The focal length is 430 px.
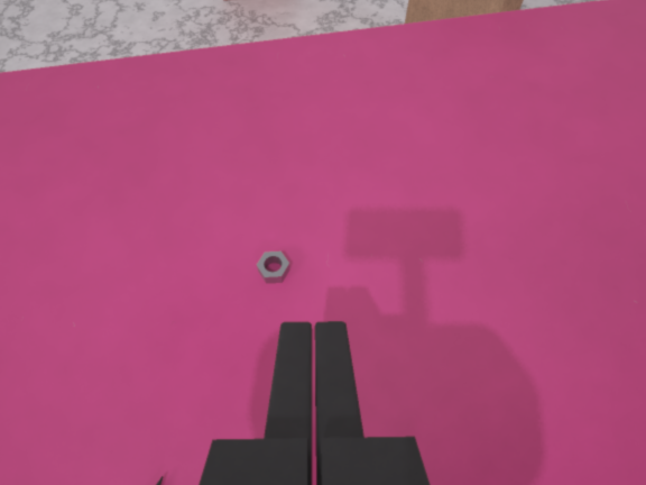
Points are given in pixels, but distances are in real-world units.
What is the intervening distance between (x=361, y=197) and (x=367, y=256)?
5.3 centimetres

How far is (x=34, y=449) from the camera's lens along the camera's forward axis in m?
0.242

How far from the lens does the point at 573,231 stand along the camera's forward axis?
0.319 meters

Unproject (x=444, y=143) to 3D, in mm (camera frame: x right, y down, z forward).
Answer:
(103, -84, 364)

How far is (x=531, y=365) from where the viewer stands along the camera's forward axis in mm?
268

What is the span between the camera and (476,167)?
350 millimetres

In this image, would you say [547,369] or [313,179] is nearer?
[547,369]

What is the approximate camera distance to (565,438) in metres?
0.248

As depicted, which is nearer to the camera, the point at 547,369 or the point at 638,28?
the point at 547,369

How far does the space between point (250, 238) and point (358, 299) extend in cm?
9.0

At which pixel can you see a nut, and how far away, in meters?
(270, 259), 0.299 meters

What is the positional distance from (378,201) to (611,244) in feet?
0.559

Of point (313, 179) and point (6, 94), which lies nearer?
point (313, 179)

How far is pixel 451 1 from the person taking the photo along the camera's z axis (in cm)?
120.4

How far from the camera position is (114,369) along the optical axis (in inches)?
10.42

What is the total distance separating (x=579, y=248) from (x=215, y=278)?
259 millimetres

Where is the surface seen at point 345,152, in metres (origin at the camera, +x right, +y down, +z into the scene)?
(0.019, -0.075, 0.358)

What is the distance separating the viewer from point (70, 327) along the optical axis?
27.8 cm
